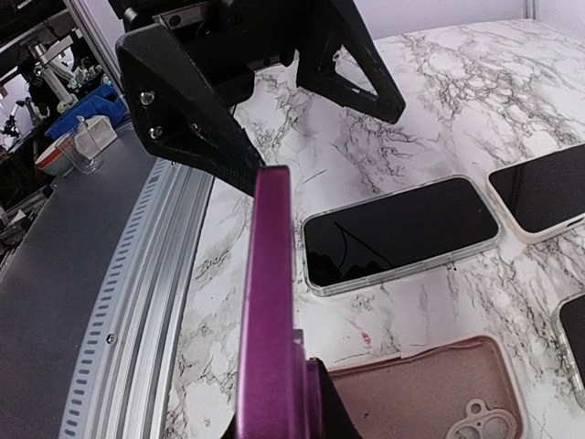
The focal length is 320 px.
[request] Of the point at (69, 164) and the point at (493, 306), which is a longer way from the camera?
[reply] The point at (69, 164).
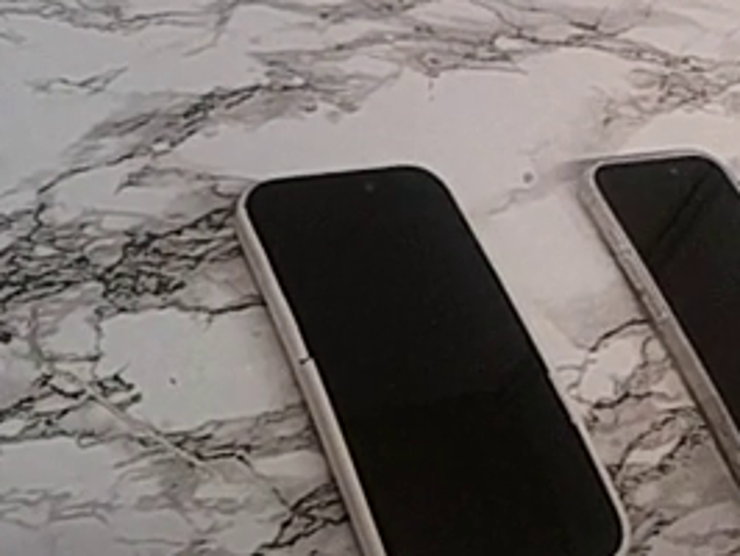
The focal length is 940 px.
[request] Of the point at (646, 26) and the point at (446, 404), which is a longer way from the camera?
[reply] The point at (646, 26).
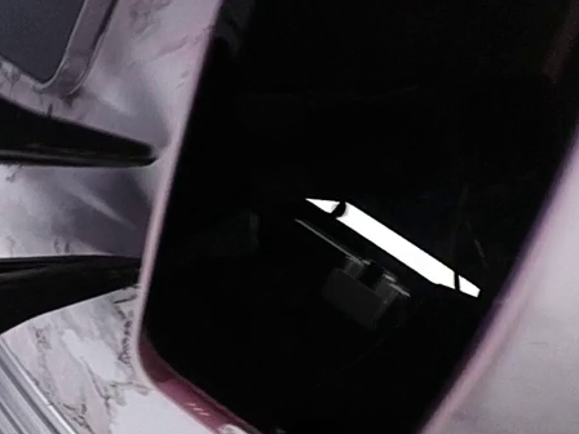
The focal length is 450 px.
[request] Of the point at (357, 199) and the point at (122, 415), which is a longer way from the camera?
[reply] The point at (122, 415).
